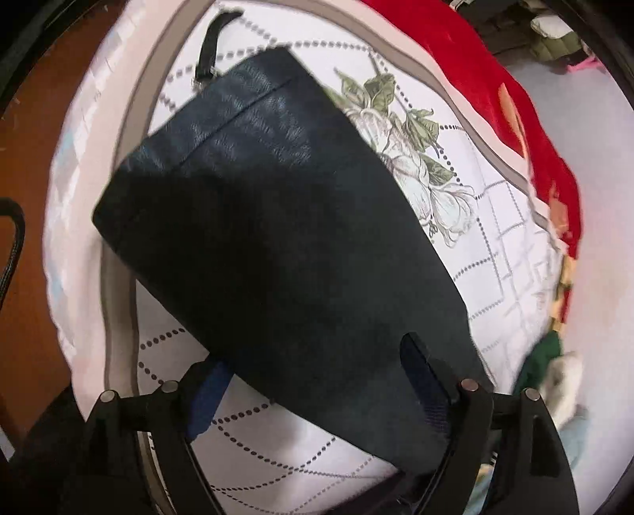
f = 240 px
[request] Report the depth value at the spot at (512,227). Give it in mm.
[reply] Approximately 163 millimetres
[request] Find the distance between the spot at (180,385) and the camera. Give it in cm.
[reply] Approximately 6.8 centimetres
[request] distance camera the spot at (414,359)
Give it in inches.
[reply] Approximately 3.7 inches
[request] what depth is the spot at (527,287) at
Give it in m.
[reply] Approximately 0.191 metres
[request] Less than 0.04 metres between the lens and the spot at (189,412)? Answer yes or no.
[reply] No
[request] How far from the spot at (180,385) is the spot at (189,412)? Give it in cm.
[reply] Approximately 1.4 centimetres
